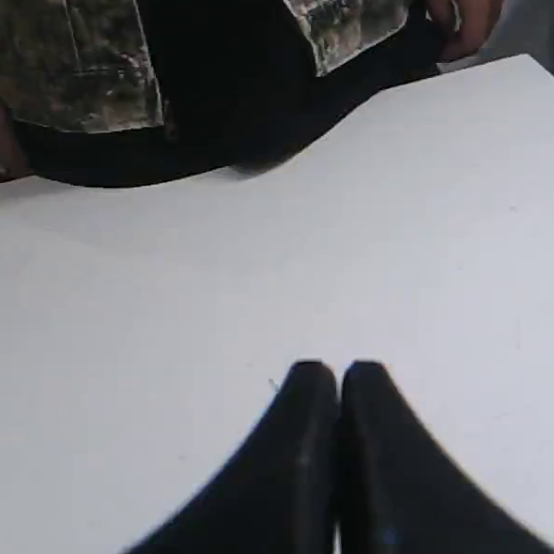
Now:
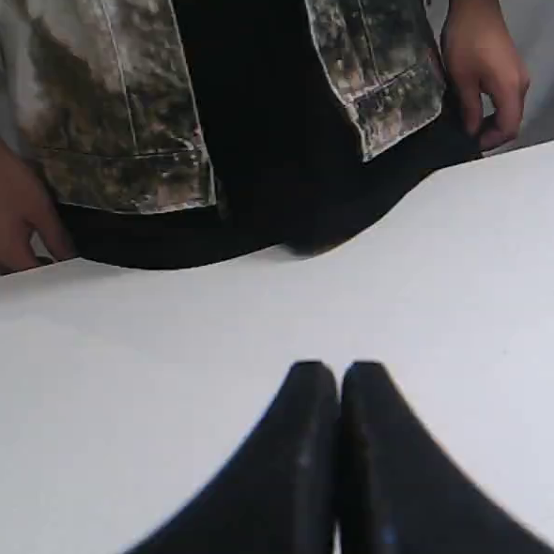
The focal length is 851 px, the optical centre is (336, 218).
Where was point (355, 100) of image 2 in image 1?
[308, 12]
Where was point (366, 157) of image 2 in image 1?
[320, 72]
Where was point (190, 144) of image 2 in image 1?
[135, 61]
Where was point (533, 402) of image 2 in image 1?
[479, 314]
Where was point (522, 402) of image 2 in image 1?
[468, 314]
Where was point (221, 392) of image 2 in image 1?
[170, 310]
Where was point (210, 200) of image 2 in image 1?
[157, 121]
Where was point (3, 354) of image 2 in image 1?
out of view
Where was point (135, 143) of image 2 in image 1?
[78, 59]
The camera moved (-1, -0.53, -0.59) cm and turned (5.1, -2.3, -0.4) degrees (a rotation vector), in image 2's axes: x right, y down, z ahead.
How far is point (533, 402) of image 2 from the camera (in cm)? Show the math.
Same point in image 1: (479, 314)
Lens distortion: small
With the camera's turn undone = (479, 314) rotated by (-5.1, 2.3, 0.4) degrees = (516, 394)
Shift in x = 516 - 533 = -17 px
Pixels from centre = 516 - 336 = 180 px
Depth = (focal length * move right - pixels from centre * move ahead) / shift = (851 * (-1) - 180 * (-0.59)) / (-17) = (-851 - (-106.2)) / (-17) = -744.8 / (-17) = 43.8 cm
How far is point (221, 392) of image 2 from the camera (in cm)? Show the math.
Same point in image 1: (170, 310)
Lens distortion: small
With the camera's turn undone = (170, 310) rotated by (-5.1, 2.3, 0.4) degrees = (202, 386)
Shift in x = 202 - 221 = -19 px
Pixels from centre = 202 - 336 = -134 px
Depth = (focal length * move right - pixels from centre * move ahead) / shift = (851 * (-1) - (-134) * (-0.59)) / (-19) = (-851 - 79.06) / (-19) = -930.06 / (-19) = 49.0 cm
